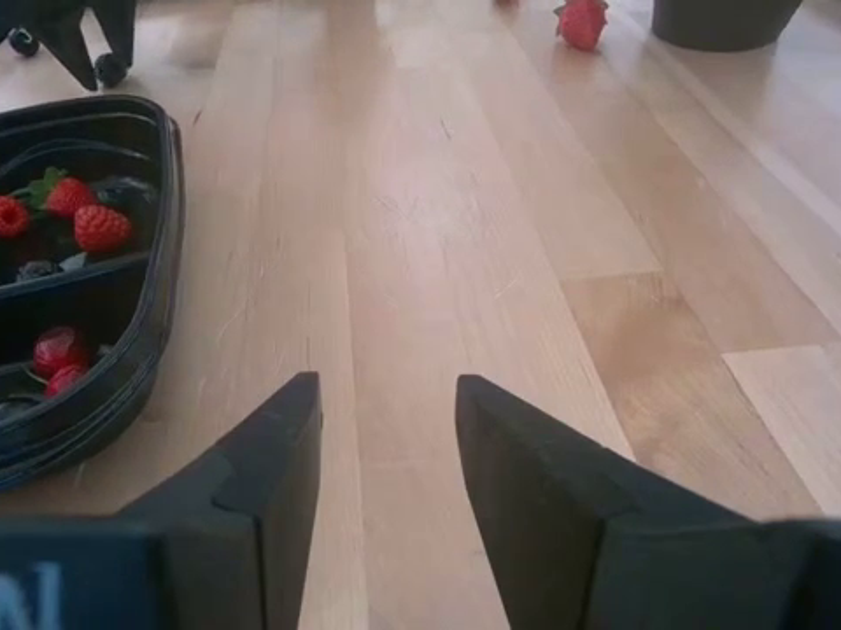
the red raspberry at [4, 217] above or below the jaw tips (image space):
Above.
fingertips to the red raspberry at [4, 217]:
28.4cm.
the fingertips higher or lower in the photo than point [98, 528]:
Higher.
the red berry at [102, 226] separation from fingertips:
22.9cm.
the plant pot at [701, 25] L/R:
Right.
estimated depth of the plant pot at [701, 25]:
37.6cm.
